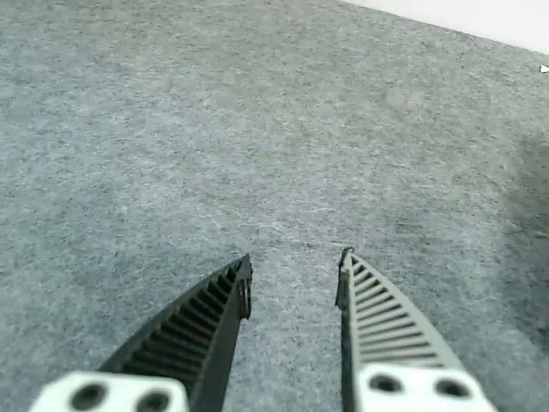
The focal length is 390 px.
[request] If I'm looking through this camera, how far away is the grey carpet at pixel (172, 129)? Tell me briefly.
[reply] In this image, the depth of the grey carpet at pixel (172, 129) is roughly 11.0 inches.
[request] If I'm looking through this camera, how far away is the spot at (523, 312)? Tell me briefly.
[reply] In this image, the depth of the spot at (523, 312) is roughly 8.1 inches.
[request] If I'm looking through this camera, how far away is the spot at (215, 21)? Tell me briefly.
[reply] In this image, the depth of the spot at (215, 21) is roughly 14.6 inches.
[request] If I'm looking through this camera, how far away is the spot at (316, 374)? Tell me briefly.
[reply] In this image, the depth of the spot at (316, 374) is roughly 7.1 inches.
